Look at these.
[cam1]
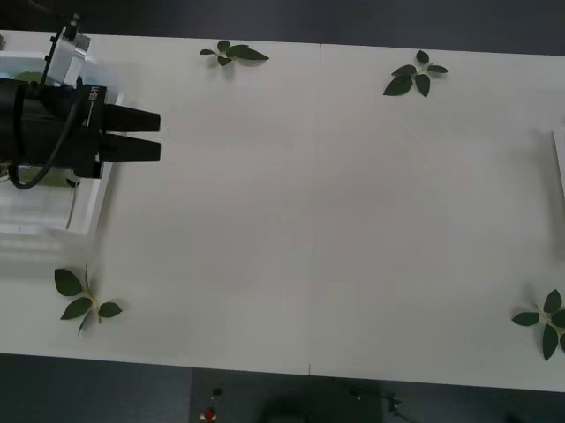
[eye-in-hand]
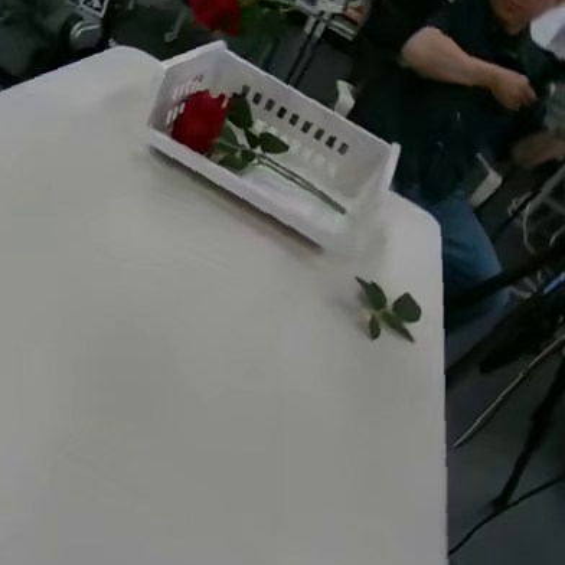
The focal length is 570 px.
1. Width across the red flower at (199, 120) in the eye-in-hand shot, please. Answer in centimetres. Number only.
6.2
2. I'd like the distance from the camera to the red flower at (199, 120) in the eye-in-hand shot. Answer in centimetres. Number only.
81.6
